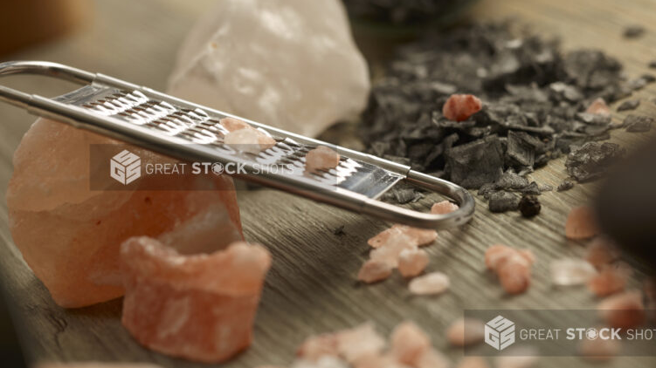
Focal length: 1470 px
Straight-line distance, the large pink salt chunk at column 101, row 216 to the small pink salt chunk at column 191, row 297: 4.0 cm.
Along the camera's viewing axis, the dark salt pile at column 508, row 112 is 43.4 cm out.
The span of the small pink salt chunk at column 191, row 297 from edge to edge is 3.2 cm.
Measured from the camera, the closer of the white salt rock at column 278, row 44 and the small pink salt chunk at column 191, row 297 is the small pink salt chunk.
